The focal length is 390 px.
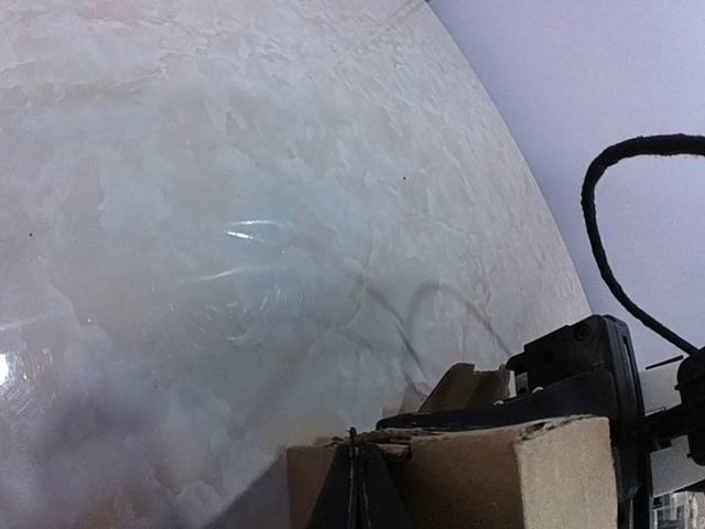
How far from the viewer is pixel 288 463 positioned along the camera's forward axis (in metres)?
0.123

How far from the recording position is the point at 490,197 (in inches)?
14.54

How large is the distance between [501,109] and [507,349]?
52.5 centimetres

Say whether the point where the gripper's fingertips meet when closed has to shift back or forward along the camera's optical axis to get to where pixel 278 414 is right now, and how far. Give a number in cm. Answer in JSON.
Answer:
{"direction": "forward", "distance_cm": 3.6}

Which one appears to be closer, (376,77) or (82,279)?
(82,279)

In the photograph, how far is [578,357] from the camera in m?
0.130

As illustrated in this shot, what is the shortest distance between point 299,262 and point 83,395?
0.329 ft

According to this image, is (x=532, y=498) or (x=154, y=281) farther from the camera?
(x=154, y=281)

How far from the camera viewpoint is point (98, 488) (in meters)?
0.079

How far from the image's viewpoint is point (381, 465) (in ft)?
0.261

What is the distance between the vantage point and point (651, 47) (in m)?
0.440

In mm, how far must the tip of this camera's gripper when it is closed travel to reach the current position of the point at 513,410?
50

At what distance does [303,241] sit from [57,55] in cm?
13.6

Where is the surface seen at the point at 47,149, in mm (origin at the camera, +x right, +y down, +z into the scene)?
(-104, -39, 99)

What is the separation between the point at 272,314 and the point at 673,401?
0.159m

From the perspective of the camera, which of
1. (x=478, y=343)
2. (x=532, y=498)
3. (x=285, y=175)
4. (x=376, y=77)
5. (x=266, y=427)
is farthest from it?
(x=376, y=77)

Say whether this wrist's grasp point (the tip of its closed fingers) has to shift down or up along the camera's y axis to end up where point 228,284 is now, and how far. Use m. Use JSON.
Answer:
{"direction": "up", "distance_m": 0.044}

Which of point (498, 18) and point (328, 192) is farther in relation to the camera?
point (498, 18)

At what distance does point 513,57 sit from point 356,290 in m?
0.638

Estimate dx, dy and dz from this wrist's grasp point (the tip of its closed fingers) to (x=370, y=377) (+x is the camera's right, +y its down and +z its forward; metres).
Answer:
(0.006, -0.001, 0.074)

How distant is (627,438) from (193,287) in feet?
0.512

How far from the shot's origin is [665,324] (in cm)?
53.0

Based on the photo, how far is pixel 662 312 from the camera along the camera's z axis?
0.532 m

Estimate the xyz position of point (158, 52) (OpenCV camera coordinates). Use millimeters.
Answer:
(-90, -98, 145)

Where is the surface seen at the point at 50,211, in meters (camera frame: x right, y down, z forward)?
(-0.096, -0.017, 0.096)

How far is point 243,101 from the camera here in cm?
17.4

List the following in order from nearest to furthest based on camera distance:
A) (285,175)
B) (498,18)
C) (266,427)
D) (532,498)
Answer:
(532,498) < (266,427) < (285,175) < (498,18)
